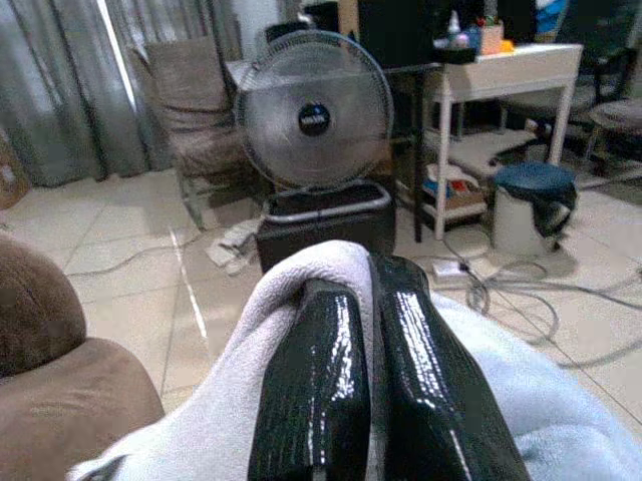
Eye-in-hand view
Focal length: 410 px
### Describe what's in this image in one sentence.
A gripper with glossy black fingers is over a pale cloth in a tiled room, with a fan, a chair, a white desk, a bin and loose cables in the background.

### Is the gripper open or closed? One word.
Closed

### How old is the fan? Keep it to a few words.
Can't tell from the photo.

### What's nearer the camera in this picture, the spot at pixel (124,424) or the point near (301,276)? Format: JSON
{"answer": "point near (301,276)"}

